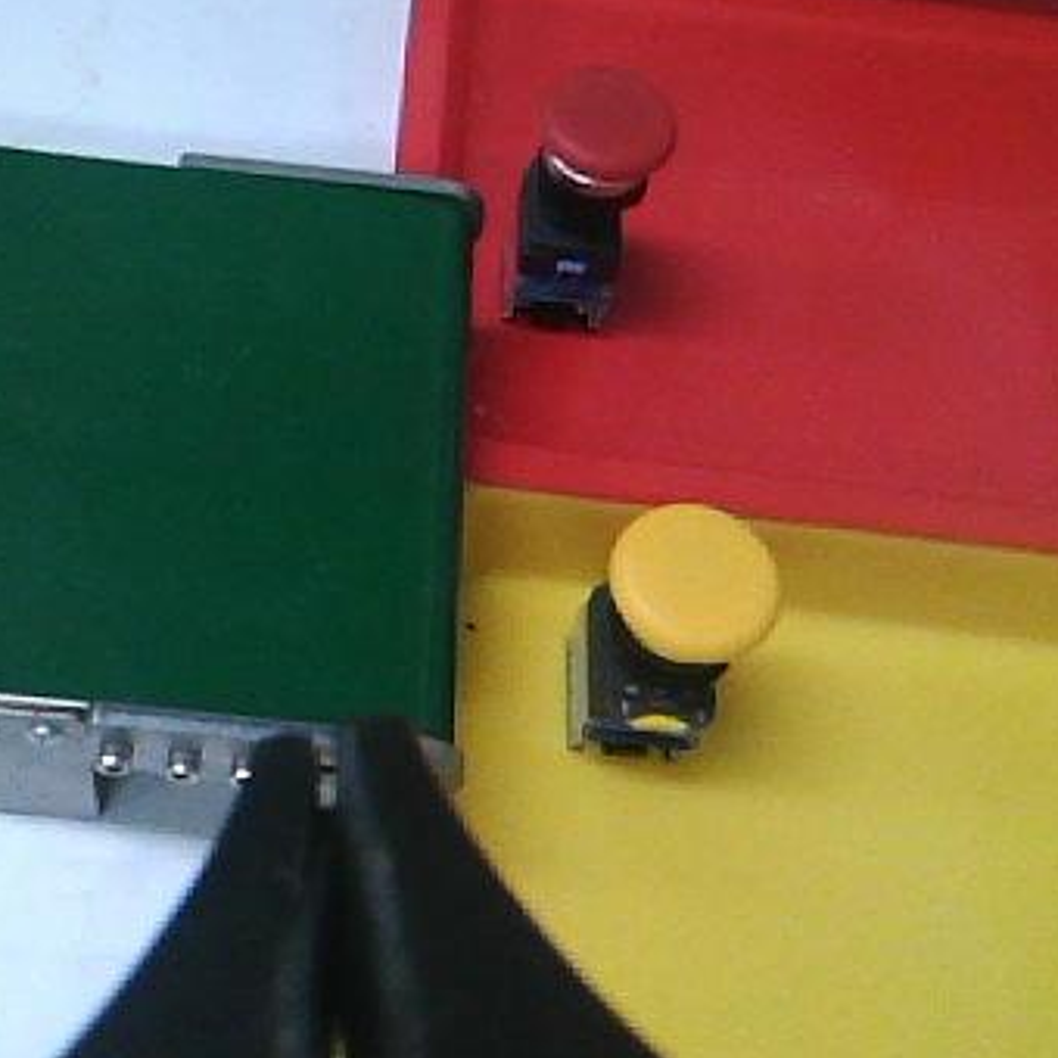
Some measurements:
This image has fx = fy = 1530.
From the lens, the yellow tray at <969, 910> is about 0.38 m away.
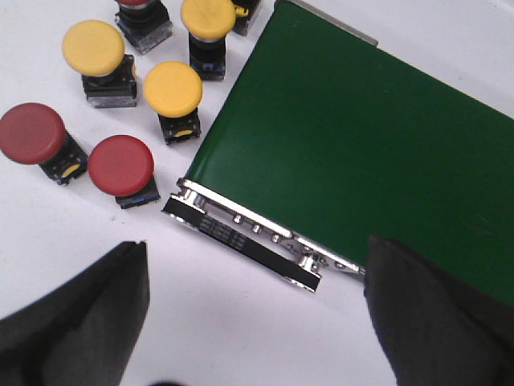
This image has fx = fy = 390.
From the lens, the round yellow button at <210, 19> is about 0.27 m away.
